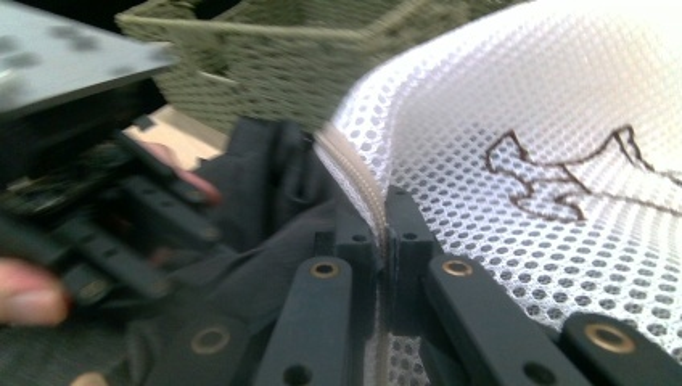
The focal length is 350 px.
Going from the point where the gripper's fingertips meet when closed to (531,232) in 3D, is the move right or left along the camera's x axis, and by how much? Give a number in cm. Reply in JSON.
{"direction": "right", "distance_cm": 7.9}

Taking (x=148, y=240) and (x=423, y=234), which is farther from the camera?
(x=148, y=240)

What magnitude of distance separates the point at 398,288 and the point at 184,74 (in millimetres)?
369

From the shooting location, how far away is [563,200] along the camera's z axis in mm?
173

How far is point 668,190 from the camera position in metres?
0.17

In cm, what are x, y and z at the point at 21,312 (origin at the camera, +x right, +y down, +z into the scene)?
(-11.3, 4.3, 12.3)

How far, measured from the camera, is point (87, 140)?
13.1cm

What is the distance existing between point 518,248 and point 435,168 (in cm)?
5.2

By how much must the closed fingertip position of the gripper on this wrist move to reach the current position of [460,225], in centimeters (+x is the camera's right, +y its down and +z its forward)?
(4.7, 0.9, 5.1)

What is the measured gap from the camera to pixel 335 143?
10.9cm

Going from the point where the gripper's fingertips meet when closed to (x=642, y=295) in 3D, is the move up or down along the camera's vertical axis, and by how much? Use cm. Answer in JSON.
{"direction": "down", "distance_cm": 2.9}

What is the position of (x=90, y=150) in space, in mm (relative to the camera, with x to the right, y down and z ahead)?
(-101, -17, 141)

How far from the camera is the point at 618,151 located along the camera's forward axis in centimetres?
18.8

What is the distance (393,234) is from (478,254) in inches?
3.27

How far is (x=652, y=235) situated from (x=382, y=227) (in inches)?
5.59

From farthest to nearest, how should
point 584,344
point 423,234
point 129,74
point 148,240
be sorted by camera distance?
point 148,240
point 129,74
point 423,234
point 584,344

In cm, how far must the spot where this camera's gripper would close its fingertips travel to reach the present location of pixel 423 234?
3.4

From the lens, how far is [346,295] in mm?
63

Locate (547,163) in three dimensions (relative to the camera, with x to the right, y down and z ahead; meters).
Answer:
(0.110, -0.016, 0.184)

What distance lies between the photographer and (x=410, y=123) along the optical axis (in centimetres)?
15.7

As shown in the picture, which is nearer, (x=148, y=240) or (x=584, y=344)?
(x=584, y=344)

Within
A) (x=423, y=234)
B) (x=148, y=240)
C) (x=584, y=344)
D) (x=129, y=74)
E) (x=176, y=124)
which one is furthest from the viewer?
(x=176, y=124)

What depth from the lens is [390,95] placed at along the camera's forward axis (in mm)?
134

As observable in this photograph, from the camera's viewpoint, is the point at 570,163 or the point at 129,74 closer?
the point at 129,74

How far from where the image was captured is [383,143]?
0.382 ft

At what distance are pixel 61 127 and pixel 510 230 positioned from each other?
0.18m

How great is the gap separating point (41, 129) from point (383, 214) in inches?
4.36
